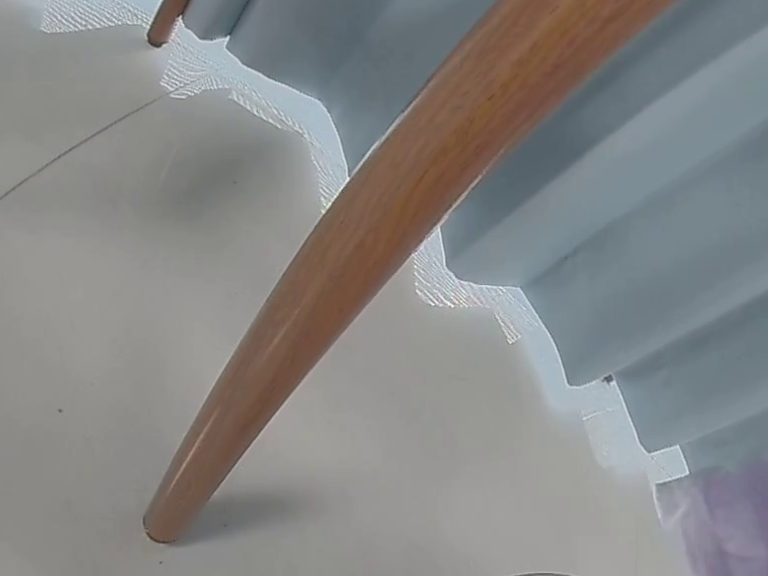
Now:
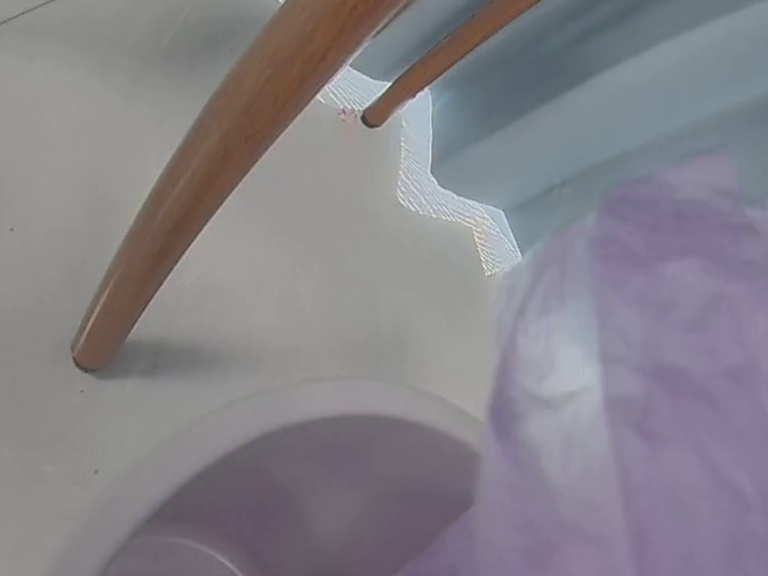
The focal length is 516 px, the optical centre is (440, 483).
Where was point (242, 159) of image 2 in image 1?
[312, 357]
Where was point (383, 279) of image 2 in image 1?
[422, 385]
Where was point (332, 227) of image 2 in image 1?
[365, 345]
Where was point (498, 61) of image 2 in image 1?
hidden
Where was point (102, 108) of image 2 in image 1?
[123, 268]
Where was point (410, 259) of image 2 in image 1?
[444, 358]
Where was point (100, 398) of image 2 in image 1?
[178, 565]
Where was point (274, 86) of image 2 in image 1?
[341, 291]
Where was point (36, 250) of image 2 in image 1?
[89, 428]
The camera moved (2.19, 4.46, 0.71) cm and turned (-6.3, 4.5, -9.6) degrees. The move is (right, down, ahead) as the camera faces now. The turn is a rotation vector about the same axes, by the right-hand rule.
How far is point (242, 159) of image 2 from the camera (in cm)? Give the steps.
Match in image 1: (312, 357)
Lens distortion: too large to triangulate
Depth by eye ≈ 15.9 cm
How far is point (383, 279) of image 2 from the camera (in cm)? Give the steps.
Match in image 1: (422, 385)
Lens distortion: too large to triangulate
Depth by eye ≈ 50.3 cm
